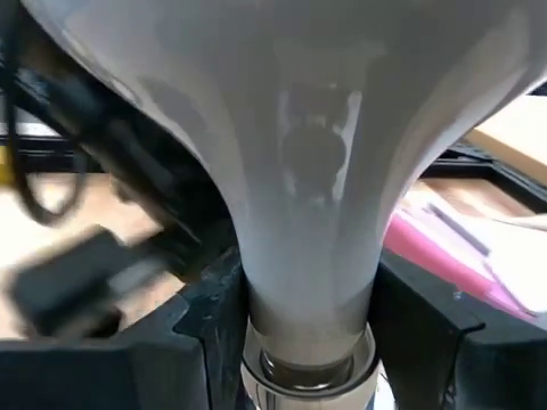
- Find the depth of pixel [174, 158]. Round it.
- 6 inches
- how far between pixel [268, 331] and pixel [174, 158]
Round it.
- 4 inches
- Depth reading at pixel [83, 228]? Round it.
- 13 inches
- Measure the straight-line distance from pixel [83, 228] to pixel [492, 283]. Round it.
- 13 inches
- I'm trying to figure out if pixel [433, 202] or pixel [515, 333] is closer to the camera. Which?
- Pixel [515, 333]
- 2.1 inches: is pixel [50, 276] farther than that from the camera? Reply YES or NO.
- YES
